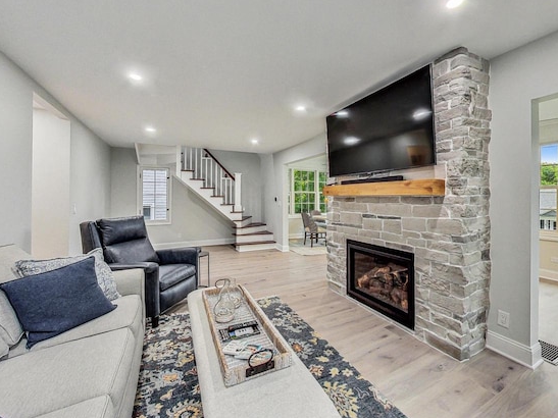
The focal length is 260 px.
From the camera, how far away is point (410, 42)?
6.34ft

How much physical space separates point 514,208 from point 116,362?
2811 mm

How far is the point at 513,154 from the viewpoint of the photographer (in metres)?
1.95

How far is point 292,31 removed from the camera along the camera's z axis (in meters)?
1.82

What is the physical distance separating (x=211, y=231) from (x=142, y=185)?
6.72 feet

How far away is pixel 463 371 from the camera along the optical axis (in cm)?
188

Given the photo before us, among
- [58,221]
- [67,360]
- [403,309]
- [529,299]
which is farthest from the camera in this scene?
[58,221]

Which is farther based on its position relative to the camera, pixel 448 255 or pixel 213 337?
pixel 448 255

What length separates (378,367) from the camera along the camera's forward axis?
1.96 meters

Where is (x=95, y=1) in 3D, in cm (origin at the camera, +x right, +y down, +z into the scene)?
(-107, -121, 157)

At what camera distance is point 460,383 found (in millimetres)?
1761

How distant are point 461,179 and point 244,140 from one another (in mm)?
3994

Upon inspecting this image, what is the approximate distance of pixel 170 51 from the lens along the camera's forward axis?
2094 millimetres

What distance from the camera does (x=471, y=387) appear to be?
172 centimetres

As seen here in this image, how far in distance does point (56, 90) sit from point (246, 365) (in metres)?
3.37

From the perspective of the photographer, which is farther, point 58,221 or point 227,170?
point 227,170

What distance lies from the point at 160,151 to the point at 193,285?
402cm

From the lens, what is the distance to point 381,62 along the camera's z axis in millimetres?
2239

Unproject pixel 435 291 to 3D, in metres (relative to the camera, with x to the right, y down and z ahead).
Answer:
(1.34, 0.70, 2.21)

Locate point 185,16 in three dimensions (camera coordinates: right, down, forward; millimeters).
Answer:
(-596, -1226, 1689)

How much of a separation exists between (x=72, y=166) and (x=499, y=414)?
493cm

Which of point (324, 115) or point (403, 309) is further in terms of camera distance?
point (324, 115)

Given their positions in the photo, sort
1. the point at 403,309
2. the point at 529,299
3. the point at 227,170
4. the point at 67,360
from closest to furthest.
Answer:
the point at 67,360 < the point at 529,299 < the point at 403,309 < the point at 227,170
